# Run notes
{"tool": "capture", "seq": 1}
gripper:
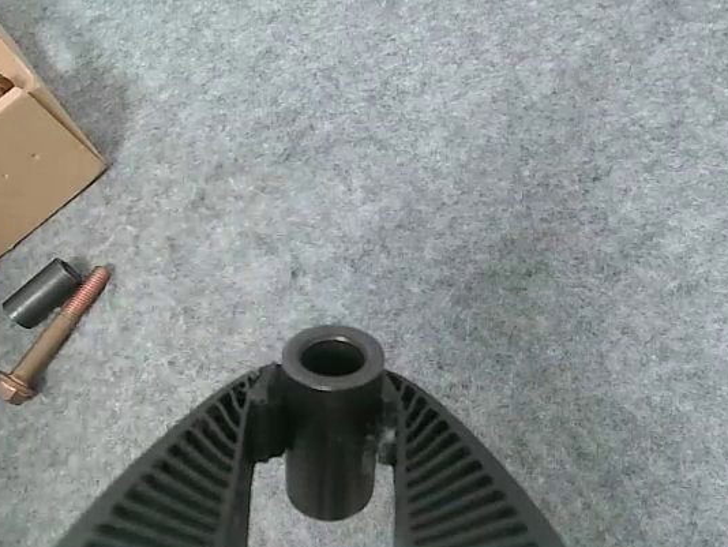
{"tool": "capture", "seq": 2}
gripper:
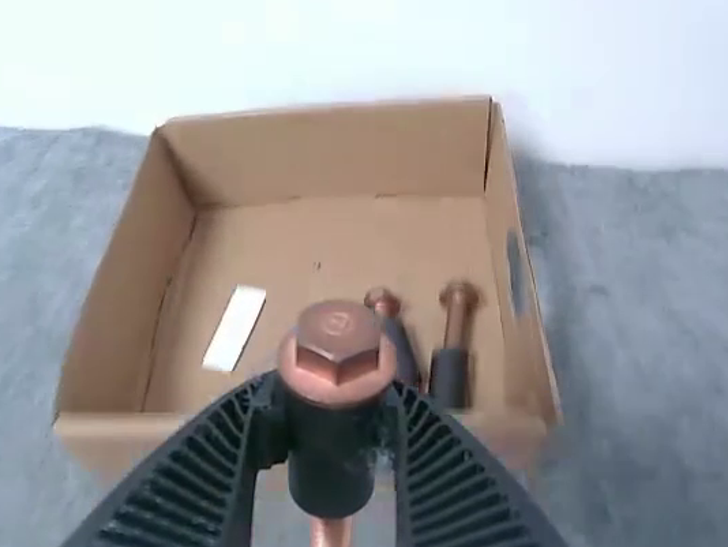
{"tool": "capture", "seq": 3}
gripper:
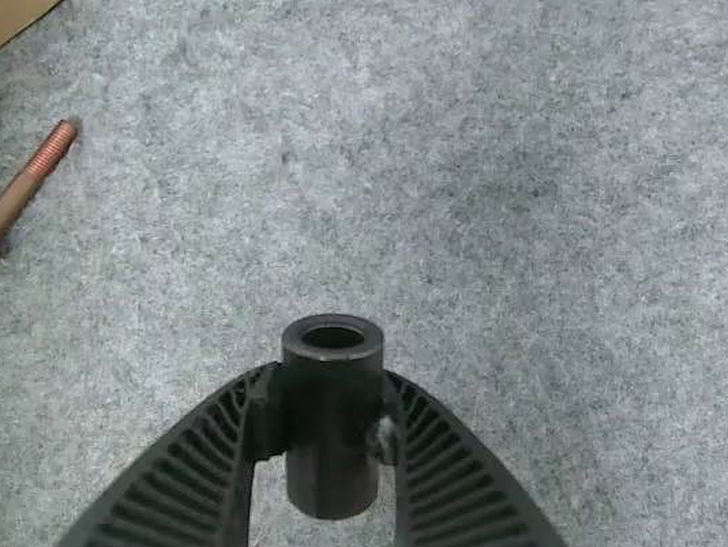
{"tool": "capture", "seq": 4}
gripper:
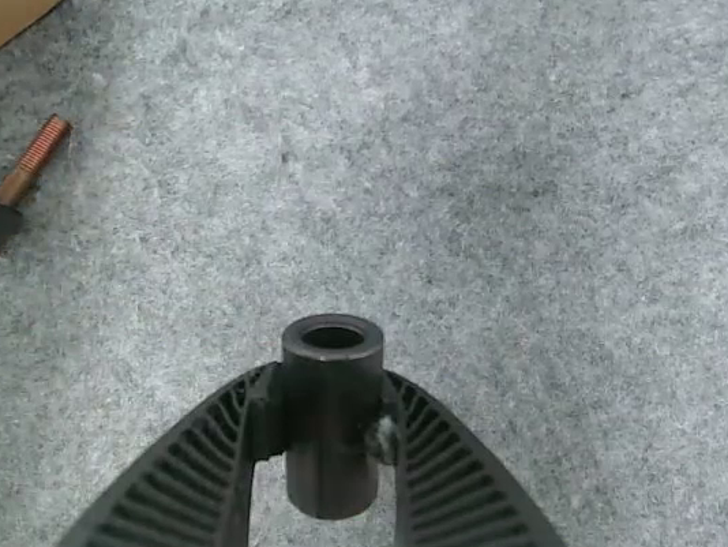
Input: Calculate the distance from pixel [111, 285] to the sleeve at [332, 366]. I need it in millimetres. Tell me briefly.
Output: About 185 mm, straight-line.
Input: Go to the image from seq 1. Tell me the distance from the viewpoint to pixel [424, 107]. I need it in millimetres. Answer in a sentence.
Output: It's 320 mm away.
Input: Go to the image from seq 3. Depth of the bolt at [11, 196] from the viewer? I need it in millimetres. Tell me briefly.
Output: Close to 268 mm.
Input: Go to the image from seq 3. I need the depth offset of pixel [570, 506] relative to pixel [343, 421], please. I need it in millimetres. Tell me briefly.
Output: 119 mm farther.
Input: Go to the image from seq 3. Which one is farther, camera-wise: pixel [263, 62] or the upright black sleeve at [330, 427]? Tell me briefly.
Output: Looks like pixel [263, 62].
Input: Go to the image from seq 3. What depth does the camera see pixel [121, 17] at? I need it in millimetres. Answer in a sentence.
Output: Its depth is about 288 mm.
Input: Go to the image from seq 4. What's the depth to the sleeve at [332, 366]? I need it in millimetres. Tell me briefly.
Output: Looks like 116 mm.
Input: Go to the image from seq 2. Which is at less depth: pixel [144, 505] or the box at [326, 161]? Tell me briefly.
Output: Pixel [144, 505], I think.
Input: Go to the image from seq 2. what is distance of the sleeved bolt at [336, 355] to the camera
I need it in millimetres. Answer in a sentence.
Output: The sleeved bolt at [336, 355] sits about 109 mm away.
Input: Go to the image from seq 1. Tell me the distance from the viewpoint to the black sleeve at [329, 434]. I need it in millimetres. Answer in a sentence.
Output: The depth is 116 mm.
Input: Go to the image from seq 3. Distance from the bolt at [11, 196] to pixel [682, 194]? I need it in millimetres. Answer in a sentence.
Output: I get 284 mm.
